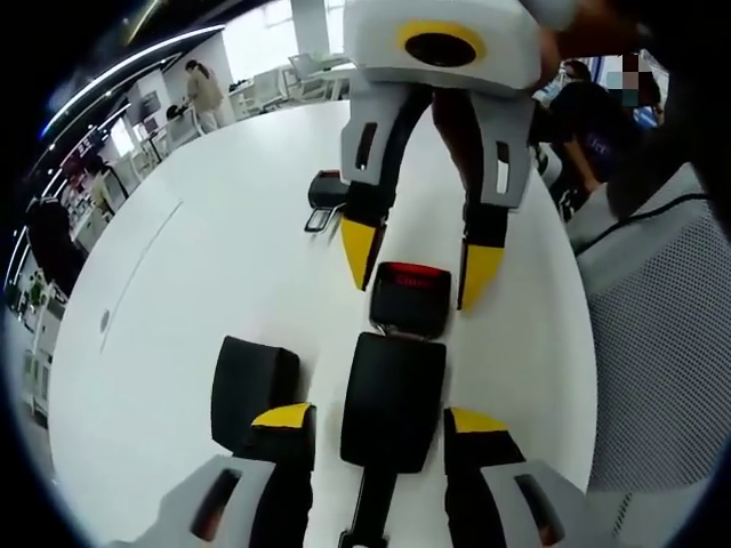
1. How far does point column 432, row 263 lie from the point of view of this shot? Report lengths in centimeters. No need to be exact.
19
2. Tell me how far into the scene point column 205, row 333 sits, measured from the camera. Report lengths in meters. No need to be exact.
0.17
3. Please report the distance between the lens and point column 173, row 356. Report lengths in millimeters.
157
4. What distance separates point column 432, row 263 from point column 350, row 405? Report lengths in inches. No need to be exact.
5
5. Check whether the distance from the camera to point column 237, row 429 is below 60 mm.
No.
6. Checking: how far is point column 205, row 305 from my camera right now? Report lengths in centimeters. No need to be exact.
18
